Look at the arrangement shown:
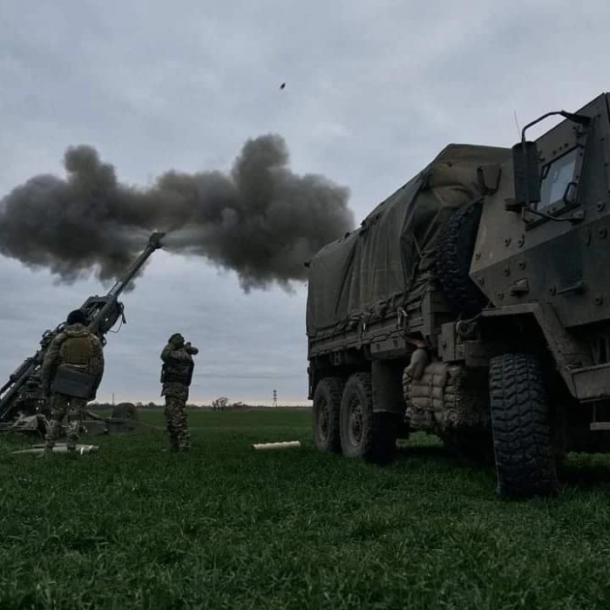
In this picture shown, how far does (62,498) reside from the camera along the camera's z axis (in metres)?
5.49

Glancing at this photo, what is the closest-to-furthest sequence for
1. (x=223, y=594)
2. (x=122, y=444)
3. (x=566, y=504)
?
(x=223, y=594), (x=566, y=504), (x=122, y=444)

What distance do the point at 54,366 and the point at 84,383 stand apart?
0.57 metres

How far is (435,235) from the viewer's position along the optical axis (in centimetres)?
777

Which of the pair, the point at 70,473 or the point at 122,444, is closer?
the point at 70,473

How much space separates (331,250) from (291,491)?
571cm

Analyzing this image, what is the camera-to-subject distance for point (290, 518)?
15.6ft

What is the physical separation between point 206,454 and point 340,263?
3136 mm

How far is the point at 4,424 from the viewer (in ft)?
52.3

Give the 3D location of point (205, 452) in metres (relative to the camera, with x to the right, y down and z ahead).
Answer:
(-1.39, 2.05, 10.65)

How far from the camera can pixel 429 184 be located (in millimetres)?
7906

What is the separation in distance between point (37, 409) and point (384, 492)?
1251 centimetres

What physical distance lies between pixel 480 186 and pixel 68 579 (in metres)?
4.92

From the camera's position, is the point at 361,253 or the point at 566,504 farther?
the point at 361,253

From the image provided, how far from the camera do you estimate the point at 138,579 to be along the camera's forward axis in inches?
131

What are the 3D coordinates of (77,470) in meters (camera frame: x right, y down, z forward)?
(-2.27, 1.65, 7.65)

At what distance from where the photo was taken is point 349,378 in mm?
10391

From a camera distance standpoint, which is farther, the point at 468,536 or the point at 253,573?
the point at 468,536

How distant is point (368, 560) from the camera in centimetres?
353

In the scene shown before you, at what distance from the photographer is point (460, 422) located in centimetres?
652

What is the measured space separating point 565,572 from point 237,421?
30.1 meters

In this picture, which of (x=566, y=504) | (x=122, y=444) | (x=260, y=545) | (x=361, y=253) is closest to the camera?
(x=260, y=545)

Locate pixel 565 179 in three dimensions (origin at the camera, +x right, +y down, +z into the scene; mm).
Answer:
(1903, -915, 5605)
